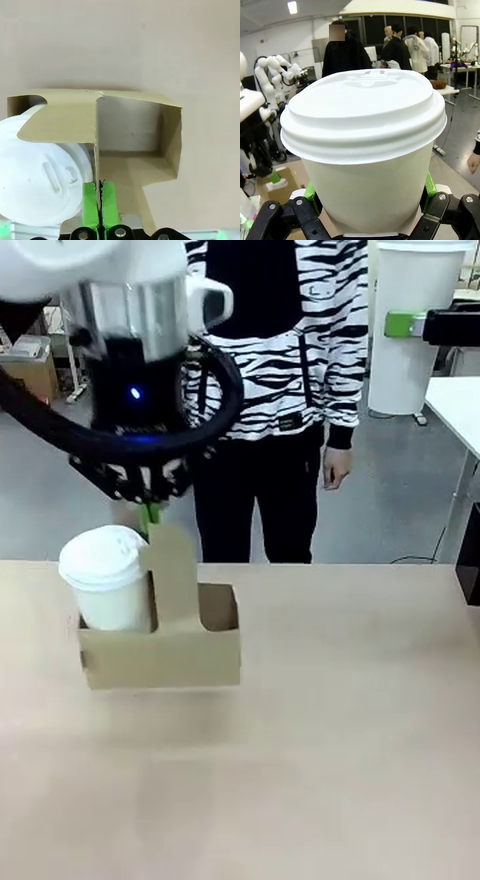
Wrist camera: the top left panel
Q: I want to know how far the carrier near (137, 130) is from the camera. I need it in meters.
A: About 0.422m from the camera.
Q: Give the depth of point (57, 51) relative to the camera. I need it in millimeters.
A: Roughly 406mm from the viewpoint.
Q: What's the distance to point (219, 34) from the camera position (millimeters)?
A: Roughly 427mm from the viewpoint.
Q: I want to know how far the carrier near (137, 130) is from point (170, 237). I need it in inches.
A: They're about 12.8in apart.
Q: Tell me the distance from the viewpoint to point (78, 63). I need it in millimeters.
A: Maybe 413mm.
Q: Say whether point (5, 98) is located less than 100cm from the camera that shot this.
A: yes
